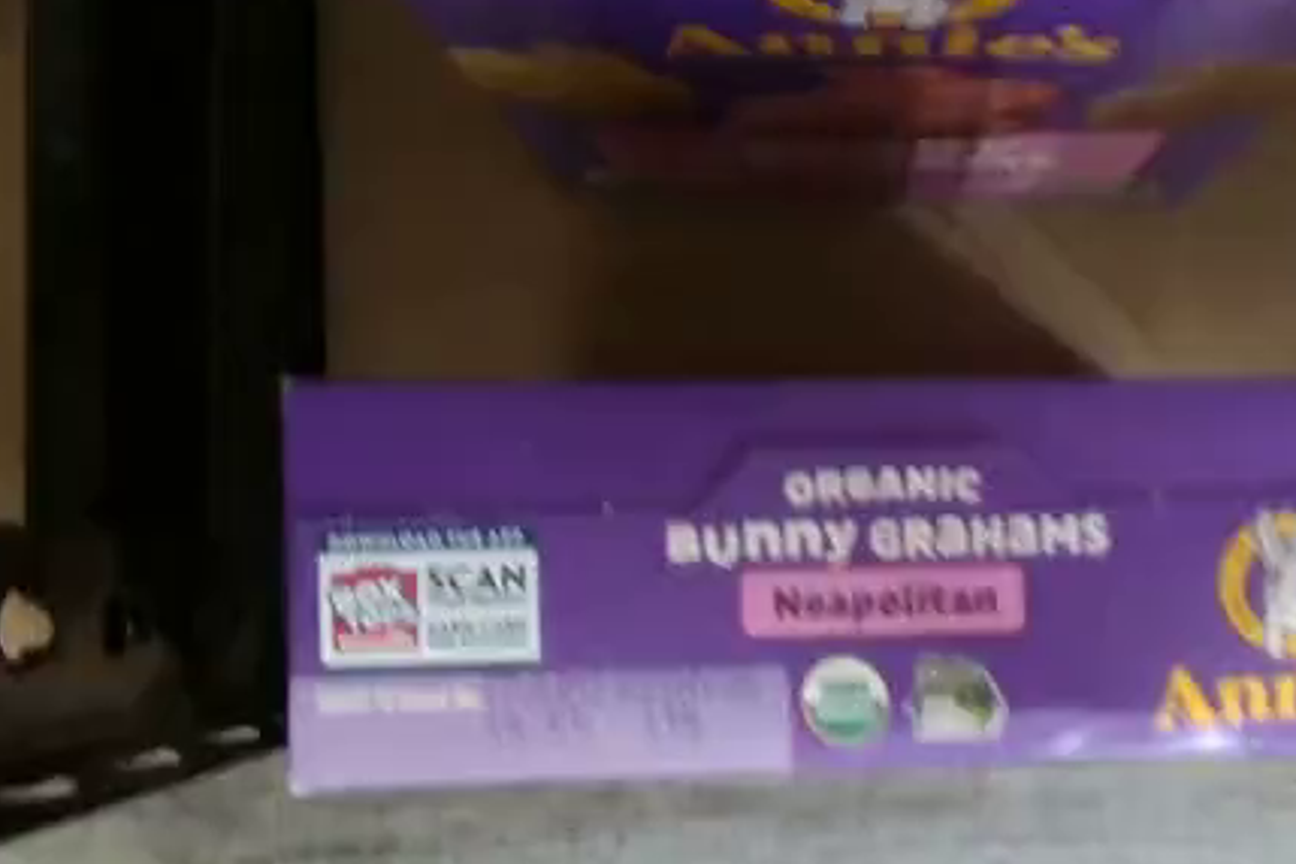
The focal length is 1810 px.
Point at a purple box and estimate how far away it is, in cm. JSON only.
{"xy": [587, 581], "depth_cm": 20.5}
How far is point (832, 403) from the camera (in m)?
0.206
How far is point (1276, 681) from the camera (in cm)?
20.2
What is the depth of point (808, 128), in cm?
32.1
